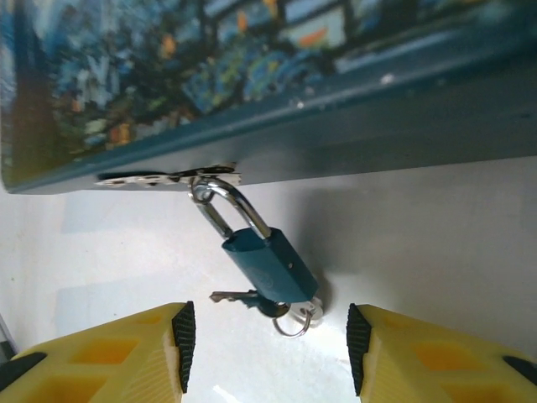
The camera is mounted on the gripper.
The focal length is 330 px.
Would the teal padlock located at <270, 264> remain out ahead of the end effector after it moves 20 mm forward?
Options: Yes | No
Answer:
No
